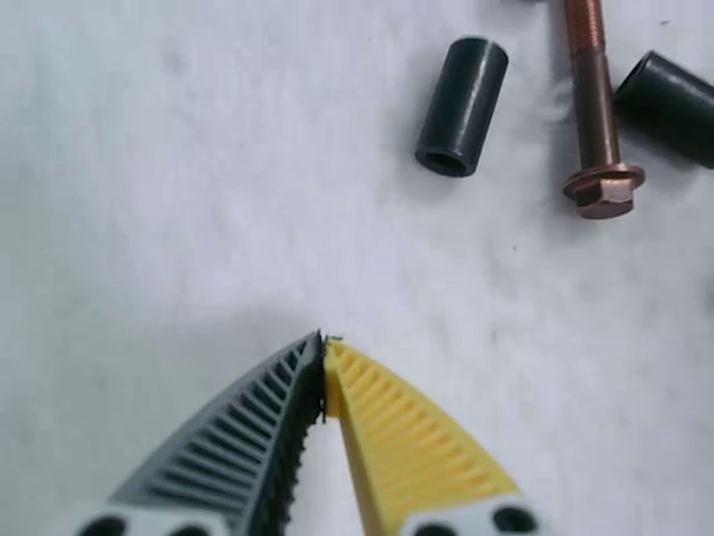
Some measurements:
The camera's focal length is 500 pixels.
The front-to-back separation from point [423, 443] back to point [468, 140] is 4 centimetres.
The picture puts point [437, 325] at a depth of 14 centimetres.
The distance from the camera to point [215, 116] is 15 centimetres.
